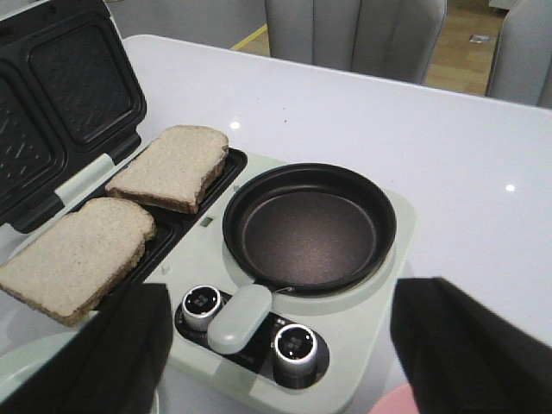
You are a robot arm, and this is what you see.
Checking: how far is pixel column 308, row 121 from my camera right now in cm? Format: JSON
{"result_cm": 67.7}
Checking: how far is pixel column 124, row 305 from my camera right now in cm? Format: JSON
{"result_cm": 9.4}
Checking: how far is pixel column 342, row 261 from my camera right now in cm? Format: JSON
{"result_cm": 39.3}
